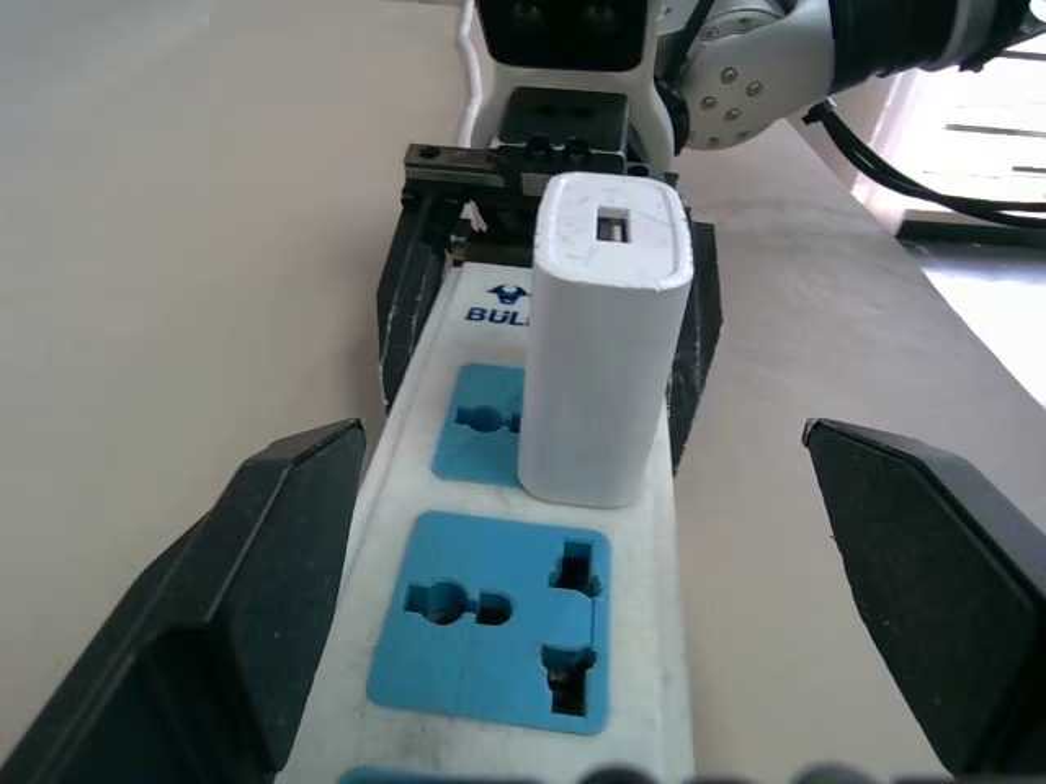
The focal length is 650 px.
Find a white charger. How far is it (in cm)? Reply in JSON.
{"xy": [605, 335], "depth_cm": 10.3}
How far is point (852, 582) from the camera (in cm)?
9.0
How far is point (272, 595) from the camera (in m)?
0.068
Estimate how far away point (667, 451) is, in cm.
13.8
